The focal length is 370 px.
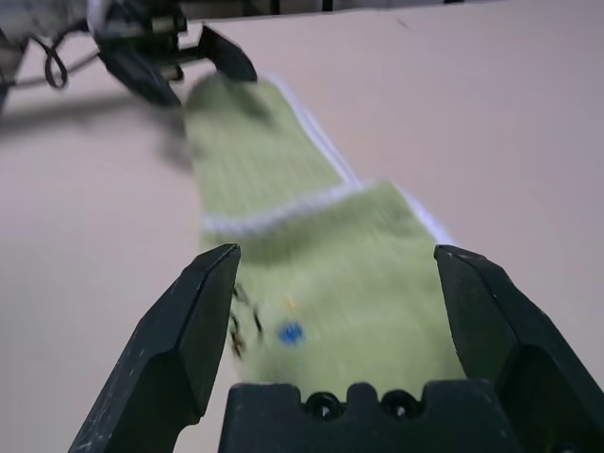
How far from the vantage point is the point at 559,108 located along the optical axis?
0.388 metres

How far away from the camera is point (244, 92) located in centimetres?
36.3

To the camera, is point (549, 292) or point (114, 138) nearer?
point (549, 292)

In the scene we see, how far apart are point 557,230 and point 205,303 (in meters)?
0.253

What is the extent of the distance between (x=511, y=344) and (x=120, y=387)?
0.079m

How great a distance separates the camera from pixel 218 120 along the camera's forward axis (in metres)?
0.327

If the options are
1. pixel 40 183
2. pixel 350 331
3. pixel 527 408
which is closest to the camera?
pixel 527 408

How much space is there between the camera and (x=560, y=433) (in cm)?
7.0

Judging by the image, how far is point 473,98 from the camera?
1.283 feet

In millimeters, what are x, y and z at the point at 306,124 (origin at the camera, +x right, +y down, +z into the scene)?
(7, -94, 331)

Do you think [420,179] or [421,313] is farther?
[420,179]

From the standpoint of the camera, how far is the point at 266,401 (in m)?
0.066

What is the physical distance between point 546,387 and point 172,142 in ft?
0.966

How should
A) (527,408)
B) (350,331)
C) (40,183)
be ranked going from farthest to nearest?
(40,183), (350,331), (527,408)

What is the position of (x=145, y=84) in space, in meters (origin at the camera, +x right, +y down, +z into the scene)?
(-0.118, -0.112, 0.284)

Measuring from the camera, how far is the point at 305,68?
1.377ft

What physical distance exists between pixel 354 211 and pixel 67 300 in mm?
172

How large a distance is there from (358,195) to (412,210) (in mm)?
38

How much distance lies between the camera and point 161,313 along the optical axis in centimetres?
8.6

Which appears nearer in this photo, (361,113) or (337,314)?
(337,314)

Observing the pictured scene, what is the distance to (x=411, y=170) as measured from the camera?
289 millimetres

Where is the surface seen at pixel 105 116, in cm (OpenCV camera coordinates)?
(-17.3, -10.1, 32.9)

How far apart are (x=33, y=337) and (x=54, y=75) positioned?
1.038 ft
